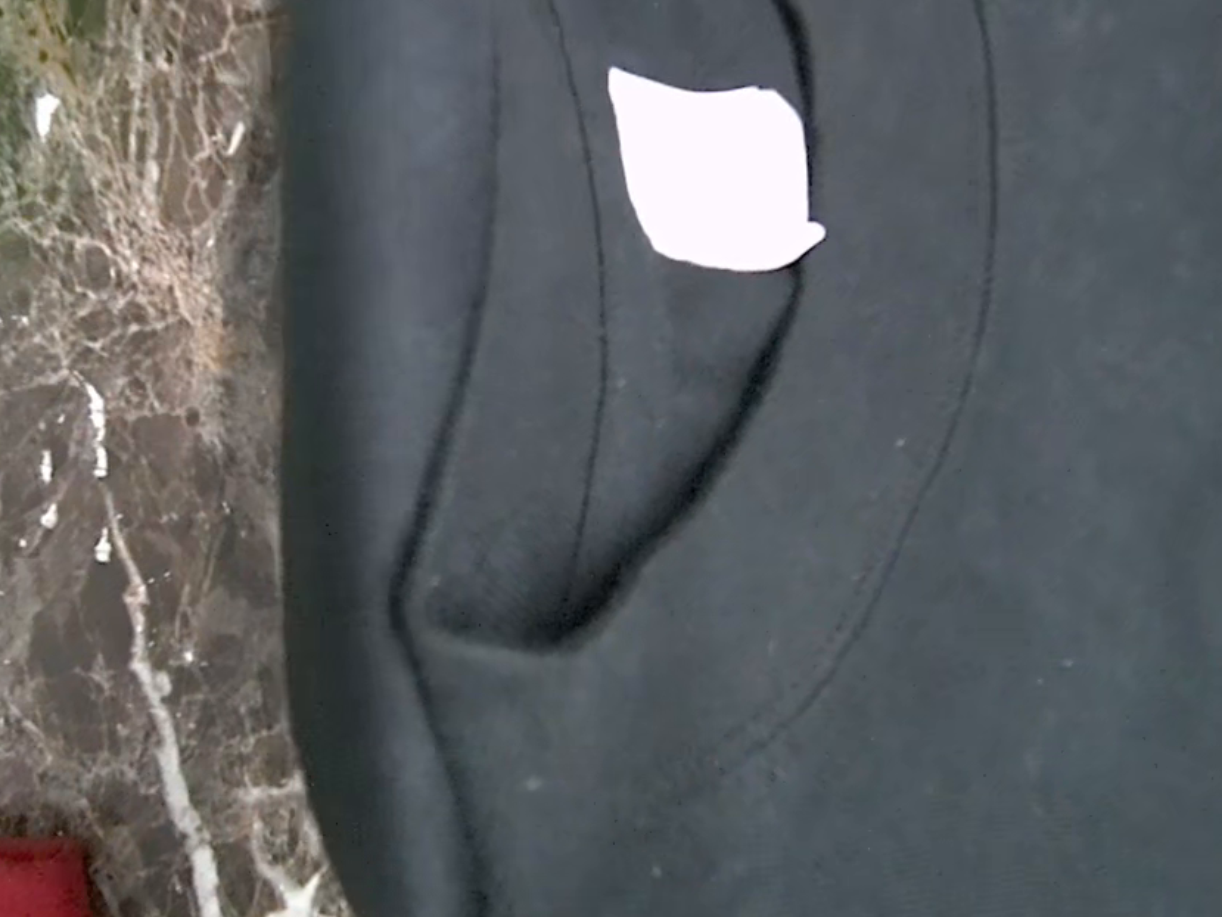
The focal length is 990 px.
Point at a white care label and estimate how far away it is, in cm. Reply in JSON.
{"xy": [717, 146], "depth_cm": 15.5}
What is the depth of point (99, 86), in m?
0.191
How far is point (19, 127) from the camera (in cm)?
19.5
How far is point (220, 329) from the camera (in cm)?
19.0
